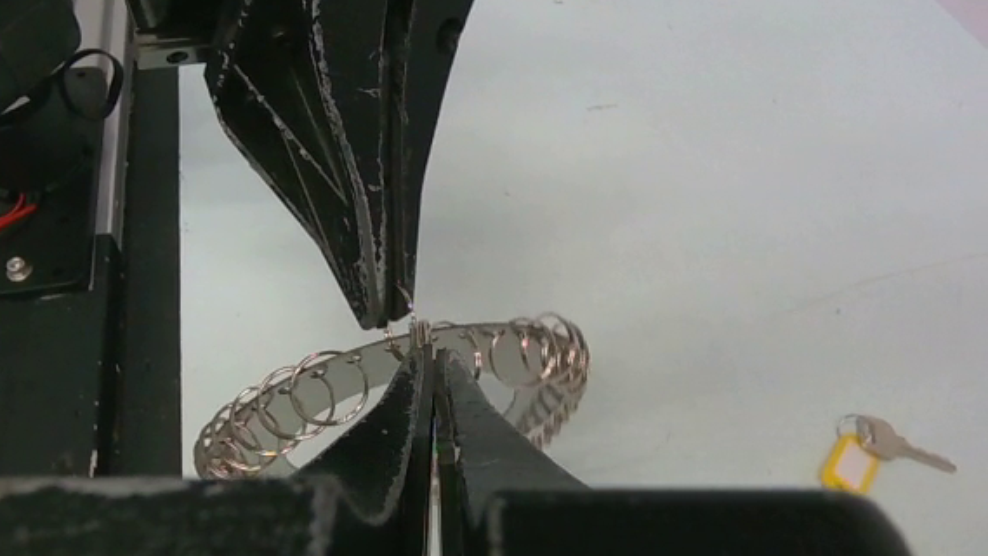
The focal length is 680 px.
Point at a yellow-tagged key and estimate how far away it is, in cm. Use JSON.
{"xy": [851, 466], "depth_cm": 35.9}
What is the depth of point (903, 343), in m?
0.413
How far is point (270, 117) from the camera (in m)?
0.192
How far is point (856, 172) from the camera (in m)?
0.496
